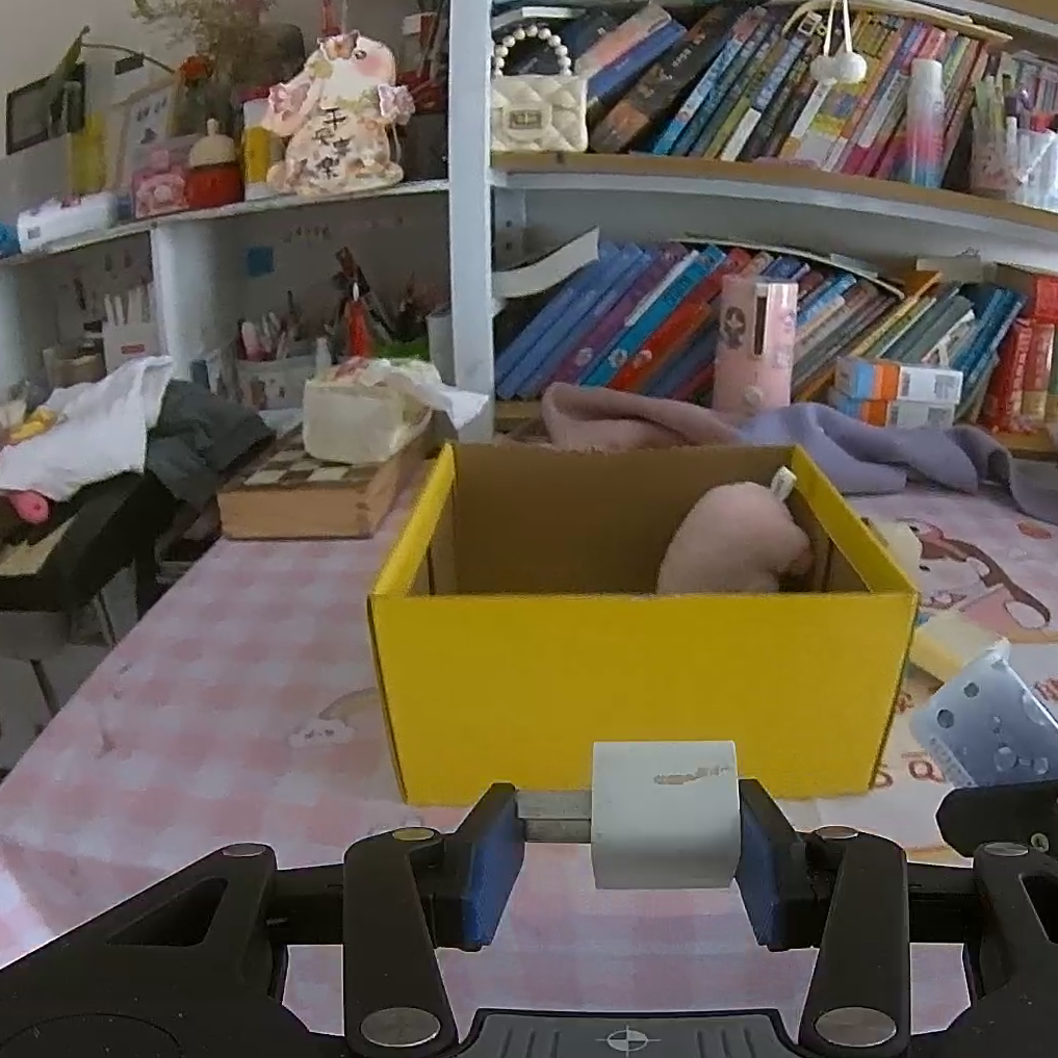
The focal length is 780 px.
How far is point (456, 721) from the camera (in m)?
0.338
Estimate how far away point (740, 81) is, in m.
0.702
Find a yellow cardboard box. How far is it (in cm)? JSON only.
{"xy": [521, 633], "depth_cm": 31.7}
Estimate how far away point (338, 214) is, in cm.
93.5
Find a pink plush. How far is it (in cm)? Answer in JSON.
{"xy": [741, 539], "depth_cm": 45.7}
